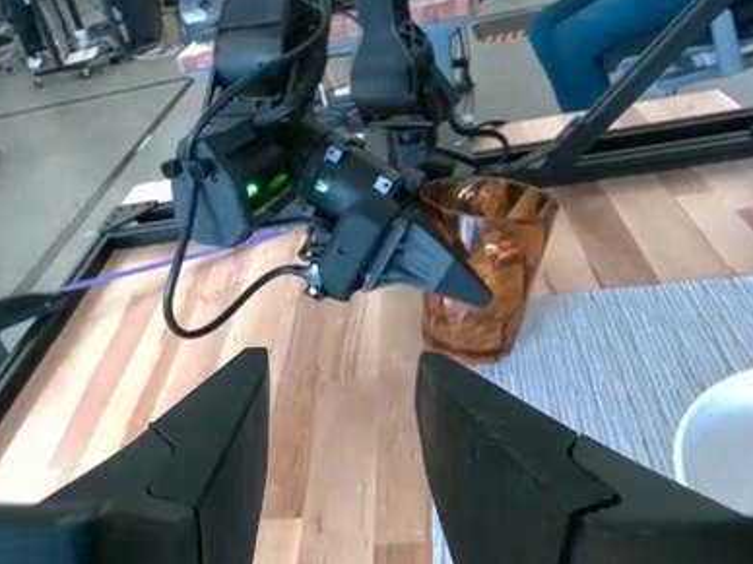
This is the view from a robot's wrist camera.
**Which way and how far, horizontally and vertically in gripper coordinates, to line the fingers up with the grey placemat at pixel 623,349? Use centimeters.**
Go 22.8cm to the right and 15.2cm down.

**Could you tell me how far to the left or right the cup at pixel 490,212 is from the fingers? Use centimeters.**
Estimate: 12.3cm to the right.

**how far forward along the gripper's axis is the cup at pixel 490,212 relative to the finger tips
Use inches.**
The cup at pixel 490,212 is 13.0in ahead.

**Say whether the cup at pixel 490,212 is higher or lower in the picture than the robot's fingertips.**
The cup at pixel 490,212 is higher in the picture.

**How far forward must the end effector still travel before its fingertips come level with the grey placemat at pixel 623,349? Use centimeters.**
Roughly 31.7cm.

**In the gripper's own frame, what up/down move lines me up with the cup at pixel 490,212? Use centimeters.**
Move the gripper 5.2cm down.

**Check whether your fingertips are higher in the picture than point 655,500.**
Yes.

